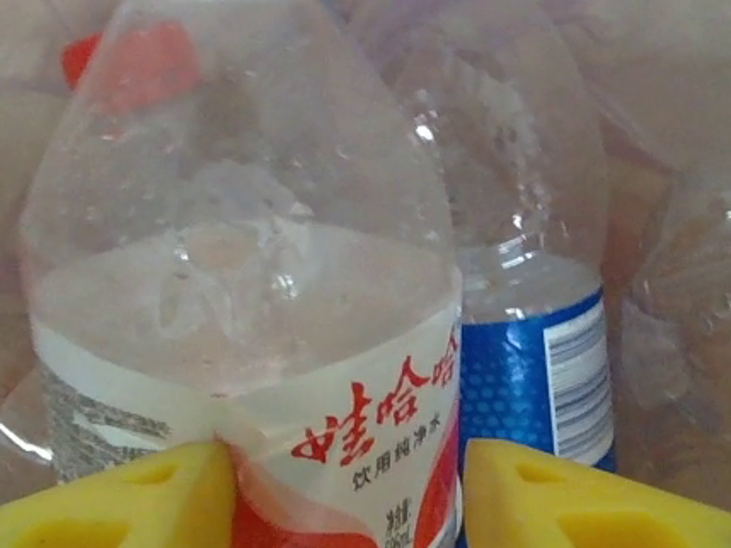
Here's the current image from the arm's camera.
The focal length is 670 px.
1. If the two objects were actually the same size, which would look bigger in the image, the white-capped bottle seen at (241,244) or the blue-capped bottle seen at (496,159)?
the white-capped bottle
2. Which half of the frame is the worse place to drop a tool that must not touch the white-capped bottle seen at (241,244), right or left?
left
3. False or true: from the camera, it is false that the blue-capped bottle seen at (496,159) is left of the white-capped bottle seen at (241,244)?
true
4. If fog creeps into the image from the bottom edge, which of the white-capped bottle seen at (241,244) or the blue-capped bottle seen at (496,159) is swallowed first?
the white-capped bottle
